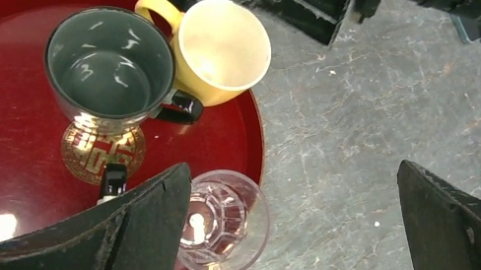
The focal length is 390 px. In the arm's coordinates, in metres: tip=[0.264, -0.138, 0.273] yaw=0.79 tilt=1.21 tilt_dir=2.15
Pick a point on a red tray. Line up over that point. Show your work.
Red tray: at (39, 168)
Where the gripper would land: (165, 208)
Gap right in the image ≈ -0.107 m
Gap up in the image ≈ 0.030 m
Image right, in the arm's axes = (cos(yaw), sin(yaw)) = (cos(0.79), sin(0.79)) = (0.704, 0.710)
Image up, in the arm's axes = (-sin(yaw), cos(yaw)) = (-0.710, 0.704)
Move = gap right × image right + gap up × image up = -0.107 × (0.704, 0.710) + 0.030 × (-0.710, 0.704) = (-0.097, -0.055) m
New position = tip + move = (0.264, -0.138) + (-0.097, -0.055) = (0.167, -0.193) m
Distance to move = √((-0.097)² + (-0.055)²) = 0.112 m
Lined up before moving (within 0.02 m)? 0.112 ≥ 0.02, so no
